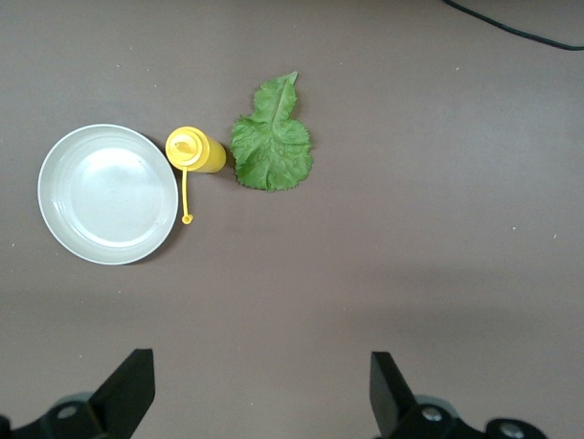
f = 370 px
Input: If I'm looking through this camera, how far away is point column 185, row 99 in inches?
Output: 21.0
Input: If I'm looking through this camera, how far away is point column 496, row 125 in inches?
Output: 21.4
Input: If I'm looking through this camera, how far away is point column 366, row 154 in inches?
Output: 21.5
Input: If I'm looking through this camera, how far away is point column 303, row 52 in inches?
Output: 20.8
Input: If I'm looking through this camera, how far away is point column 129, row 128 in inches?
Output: 21.0
